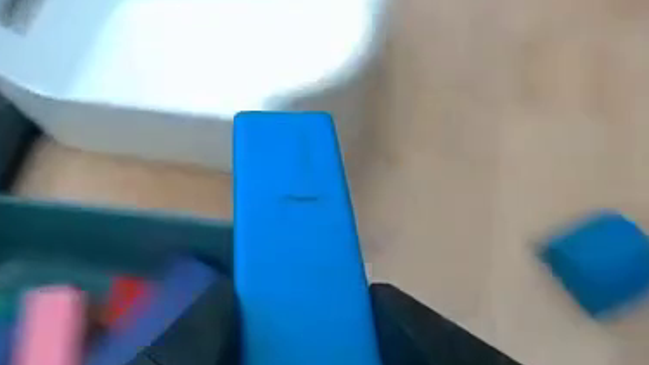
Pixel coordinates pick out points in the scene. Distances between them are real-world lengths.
* **the spot at (591, 267) → the spot at (142, 305) length:** 17.7 cm
* **the spot at (449, 201) to the spot at (412, 16) dist:** 12.0 cm
* **closest to lens, the spot at (591, 267) or the spot at (170, 204):** the spot at (591, 267)
* **the spot at (466, 334) depth:** 8.3 cm
* **estimated depth of the spot at (449, 201):** 26.6 cm
